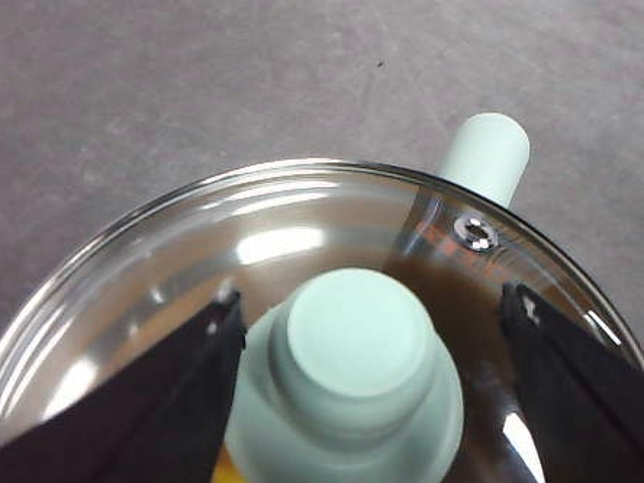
> Someone says the lid @ (192, 253) is farther from the camera than the knob @ (351, 376). Are they right?
yes
> After turning the printed photo 180 degrees, which side of the knob @ (351, 376) is the lid @ (192, 253) on, left or right?
right
> Which way should the wrist camera pan, right or left, to bring the lid @ (192, 253) to the middle of the image?
left
> Discarding the one that sits higher in the picture, which of the knob @ (351, 376) or the lid @ (192, 253) is kept?
the knob
> Which fits the blank to make this true, farther from or closer to: 'the lid @ (192, 253) is ___ the camera than the knob @ (351, 376)'?
farther from
